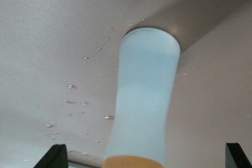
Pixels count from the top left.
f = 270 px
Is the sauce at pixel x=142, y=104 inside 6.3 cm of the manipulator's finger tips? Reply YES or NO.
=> NO.
